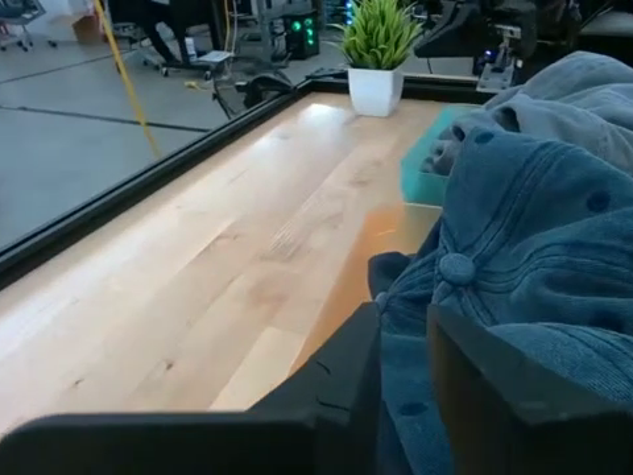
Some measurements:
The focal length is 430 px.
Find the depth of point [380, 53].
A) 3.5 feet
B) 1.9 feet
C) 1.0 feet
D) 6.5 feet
B
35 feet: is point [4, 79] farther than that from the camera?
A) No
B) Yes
A
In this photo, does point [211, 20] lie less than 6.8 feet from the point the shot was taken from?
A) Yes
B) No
B
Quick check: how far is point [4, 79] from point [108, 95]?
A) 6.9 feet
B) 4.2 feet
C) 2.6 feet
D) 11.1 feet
B
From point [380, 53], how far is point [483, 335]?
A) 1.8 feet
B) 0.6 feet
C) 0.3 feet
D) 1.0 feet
A
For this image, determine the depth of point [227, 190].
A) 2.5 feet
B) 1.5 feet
B
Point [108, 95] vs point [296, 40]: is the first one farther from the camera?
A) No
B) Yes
A
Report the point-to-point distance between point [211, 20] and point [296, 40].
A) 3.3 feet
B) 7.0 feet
A
